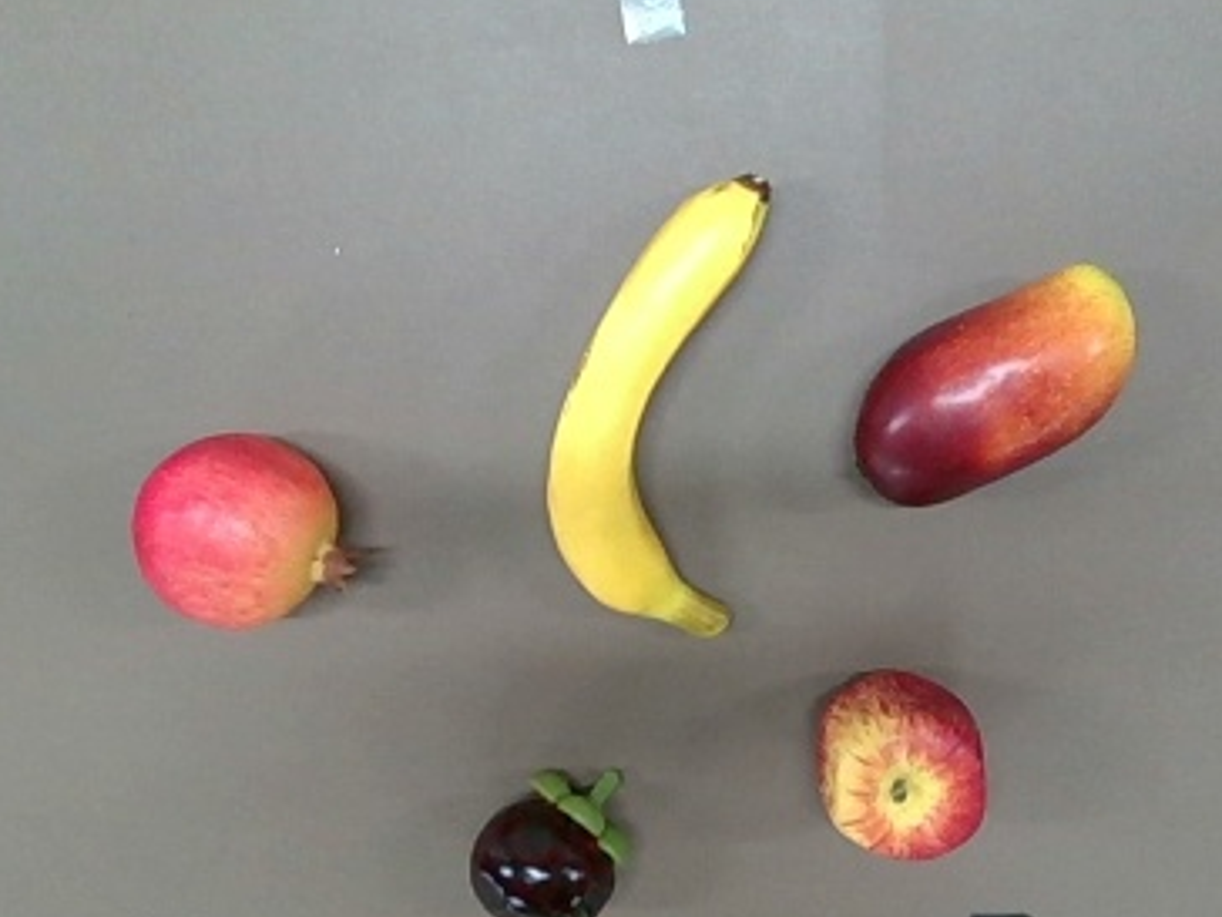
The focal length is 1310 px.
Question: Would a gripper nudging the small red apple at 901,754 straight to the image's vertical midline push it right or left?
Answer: left

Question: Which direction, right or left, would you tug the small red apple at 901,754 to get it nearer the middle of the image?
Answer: left

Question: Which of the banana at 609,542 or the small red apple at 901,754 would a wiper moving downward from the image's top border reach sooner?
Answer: the banana

